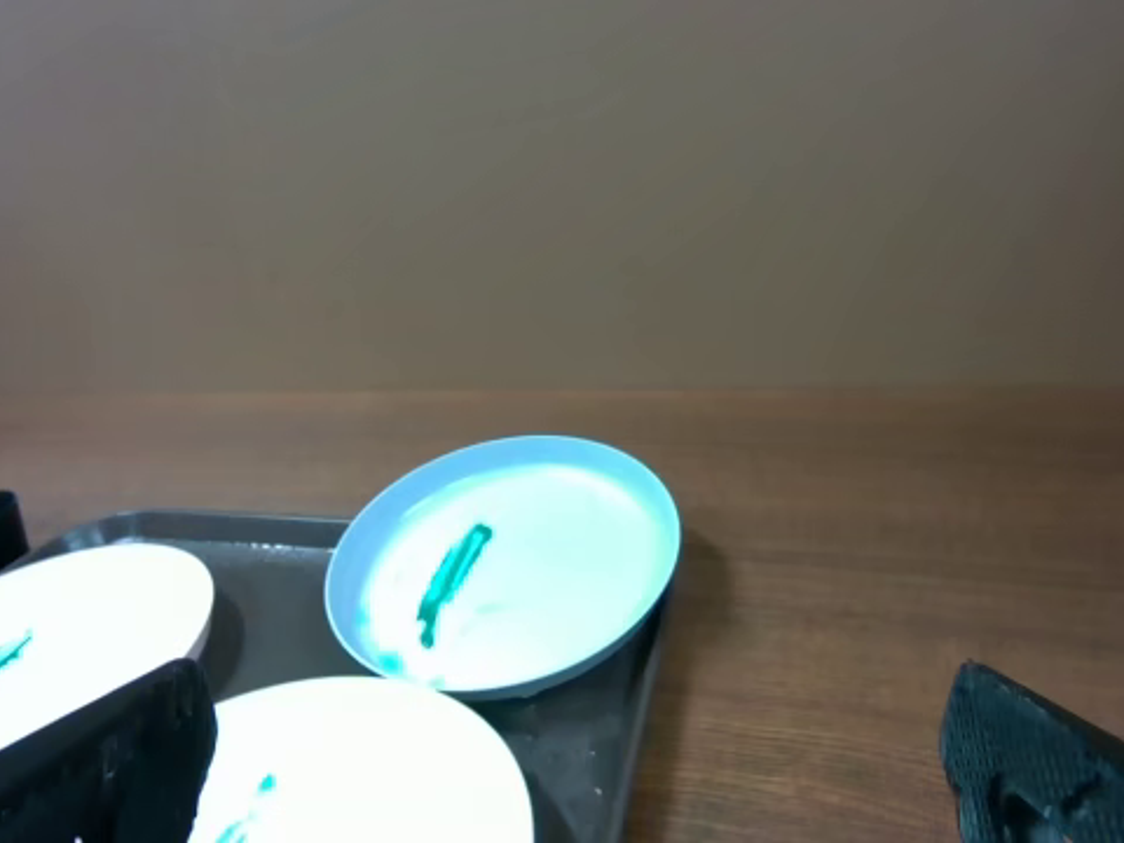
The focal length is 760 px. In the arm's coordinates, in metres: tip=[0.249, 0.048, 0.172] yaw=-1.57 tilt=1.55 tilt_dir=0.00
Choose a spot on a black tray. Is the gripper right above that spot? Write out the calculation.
Black tray: at (572, 729)
Spot straight below the gripper: below the picture
Offset right in the picture: about -0.022 m
Offset up in the picture: about 0.163 m
Picture right, in the arm's axes = (cos(yaw), sin(yaw)) = (cos(-1.57), sin(-1.57)) = (0.001, -1.000)
Picture up, in the arm's axes = (-sin(yaw), cos(yaw)) = (1.000, 0.001)
Move = offset right * picture right + offset up * picture up = -0.022 * (0.001, -1.000) + 0.163 * (1.000, 0.001) = (0.163, 0.022) m
Goal = tip + move = (0.249, 0.048) + (0.163, 0.022) = (0.412, 0.070) m
Distance to move = sqrt(0.163^2 + 0.022^2) = 0.164 m
Lined up (within 0.02 m)? 0.164 >= 0.02, so no
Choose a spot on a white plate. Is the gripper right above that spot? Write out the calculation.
White plate: at (99, 612)
Spot straight below the gripper: below the picture
Offset right in the picture: about -0.291 m
Offset up in the picture: about 0.264 m
Picture right, in the arm's axes = (cos(yaw), sin(yaw)) = (cos(-1.57), sin(-1.57)) = (0.001, -1.000)
Picture up, in the arm's axes = (-sin(yaw), cos(yaw)) = (1.000, 0.001)
Move = offset right * picture right + offset up * picture up = -0.291 * (0.001, -1.000) + 0.264 * (1.000, 0.001) = (0.264, 0.291) m
Goal = tip + move = (0.249, 0.048) + (0.264, 0.291) = (0.513, 0.339) m
Distance to move = sqrt(0.264^2 + 0.291^2) = 0.393 m
Lined up (within 0.02 m)? 0.393 >= 0.02, so no
